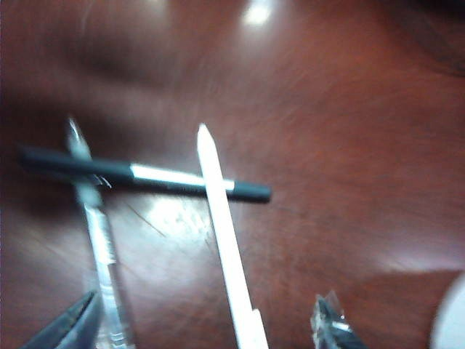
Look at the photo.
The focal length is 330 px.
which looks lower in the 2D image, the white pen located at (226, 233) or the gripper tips The gripper tips.
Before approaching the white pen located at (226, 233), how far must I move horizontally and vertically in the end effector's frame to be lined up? 0.1 cm to the right / 4.3 cm down.
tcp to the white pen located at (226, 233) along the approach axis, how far About 7.8 cm.
